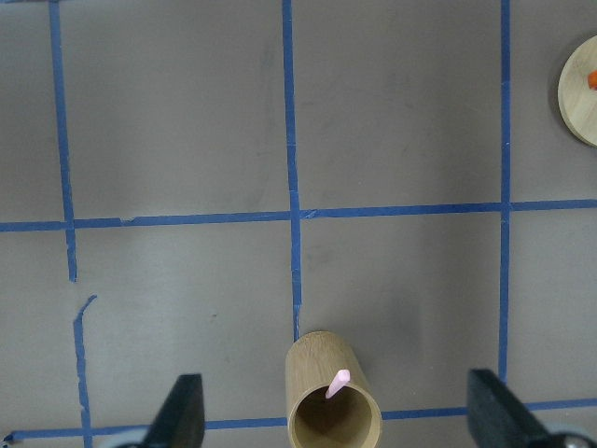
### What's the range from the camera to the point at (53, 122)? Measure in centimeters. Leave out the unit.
45.9

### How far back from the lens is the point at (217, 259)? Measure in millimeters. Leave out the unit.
480

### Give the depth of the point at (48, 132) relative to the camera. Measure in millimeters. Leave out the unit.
460

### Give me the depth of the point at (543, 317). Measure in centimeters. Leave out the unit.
50.2

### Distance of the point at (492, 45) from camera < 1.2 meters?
Yes.

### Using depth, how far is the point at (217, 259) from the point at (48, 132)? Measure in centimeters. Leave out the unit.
22.6

